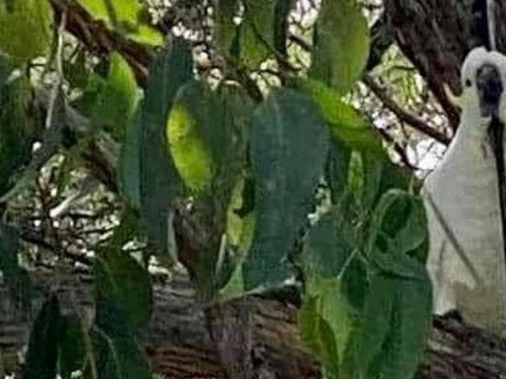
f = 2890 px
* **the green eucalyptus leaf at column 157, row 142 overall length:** 0.15 meters
